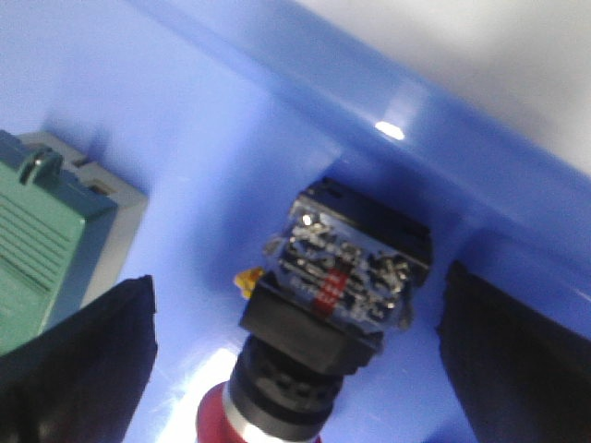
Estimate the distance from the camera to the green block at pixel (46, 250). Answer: The z-distance from the camera to the green block at pixel (46, 250) is 12.8 cm.
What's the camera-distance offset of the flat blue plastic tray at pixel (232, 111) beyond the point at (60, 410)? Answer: In this image, the flat blue plastic tray at pixel (232, 111) is behind the point at (60, 410) by roughly 6.2 cm.
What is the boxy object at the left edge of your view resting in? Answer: It is resting in a blue plastic container.
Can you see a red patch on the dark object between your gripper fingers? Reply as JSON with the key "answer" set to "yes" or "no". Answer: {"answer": "yes"}
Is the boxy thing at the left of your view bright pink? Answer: No, the boxy thing at the left is green with a greyish side, not bright pink.
